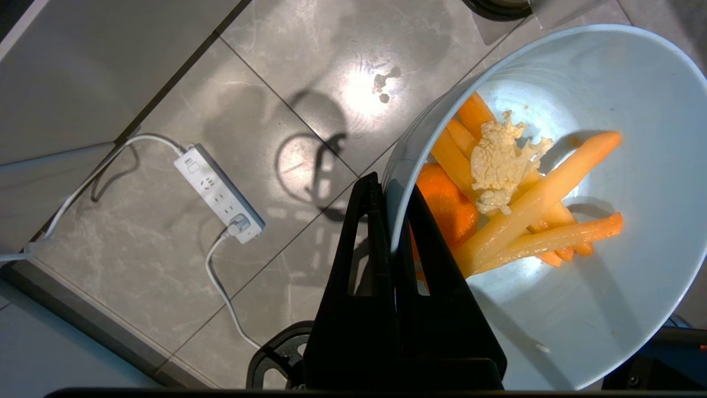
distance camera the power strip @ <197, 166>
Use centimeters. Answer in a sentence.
Seen from the camera, the power strip @ <197, 166> lies at a depth of 68.4 centimeters.
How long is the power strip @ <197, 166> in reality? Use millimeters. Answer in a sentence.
The real-world length of the power strip @ <197, 166> comes to approximately 210 millimeters.
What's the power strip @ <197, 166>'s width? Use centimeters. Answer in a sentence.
The real-world width of the power strip @ <197, 166> is close to 6.3 centimeters.
